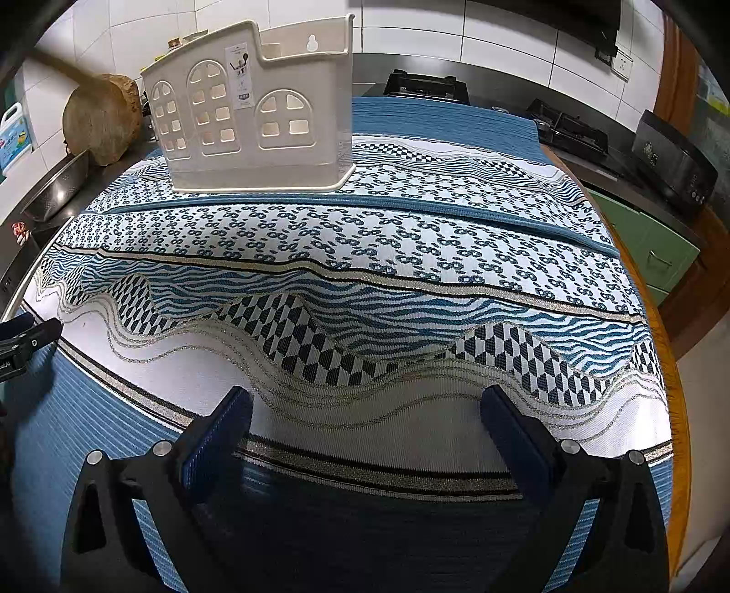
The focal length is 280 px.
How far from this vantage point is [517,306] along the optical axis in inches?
5.54

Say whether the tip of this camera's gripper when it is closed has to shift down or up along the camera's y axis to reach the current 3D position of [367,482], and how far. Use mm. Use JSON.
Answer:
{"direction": "down", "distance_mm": 30}

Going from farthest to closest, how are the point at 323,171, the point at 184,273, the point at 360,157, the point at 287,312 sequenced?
the point at 360,157 > the point at 323,171 > the point at 184,273 > the point at 287,312

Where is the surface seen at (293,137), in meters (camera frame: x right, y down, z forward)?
(-0.050, -0.123, 0.168)

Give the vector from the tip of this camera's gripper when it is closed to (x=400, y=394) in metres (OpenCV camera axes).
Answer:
(0.015, -0.001, -0.014)

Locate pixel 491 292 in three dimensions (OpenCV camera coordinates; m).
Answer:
(0.071, -0.010, 0.145)

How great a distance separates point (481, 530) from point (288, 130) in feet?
0.824

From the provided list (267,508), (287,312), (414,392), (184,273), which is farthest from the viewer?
(184,273)

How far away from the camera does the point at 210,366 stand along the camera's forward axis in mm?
122

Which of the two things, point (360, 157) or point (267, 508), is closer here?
point (267, 508)

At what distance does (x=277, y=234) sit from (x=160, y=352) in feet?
0.350

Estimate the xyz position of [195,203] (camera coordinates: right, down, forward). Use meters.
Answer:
(-0.156, -0.099, 0.214)

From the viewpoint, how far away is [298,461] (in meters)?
0.099

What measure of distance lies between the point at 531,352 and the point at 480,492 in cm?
7.4

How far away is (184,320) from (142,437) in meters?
0.071

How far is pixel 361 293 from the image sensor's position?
0.483ft

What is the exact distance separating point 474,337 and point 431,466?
0.065 metres

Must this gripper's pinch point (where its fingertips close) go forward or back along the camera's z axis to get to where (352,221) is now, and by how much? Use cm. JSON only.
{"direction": "forward", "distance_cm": 5.4}

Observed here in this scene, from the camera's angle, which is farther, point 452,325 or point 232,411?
point 452,325

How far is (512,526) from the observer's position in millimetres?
77

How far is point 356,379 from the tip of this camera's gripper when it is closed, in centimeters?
1.2

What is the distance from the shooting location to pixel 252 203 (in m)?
0.203

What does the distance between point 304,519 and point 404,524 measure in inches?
1.50

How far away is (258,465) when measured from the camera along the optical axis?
97 mm

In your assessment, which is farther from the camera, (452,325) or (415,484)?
(452,325)

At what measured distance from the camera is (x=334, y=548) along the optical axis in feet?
0.254

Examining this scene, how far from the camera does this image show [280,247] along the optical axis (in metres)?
0.170
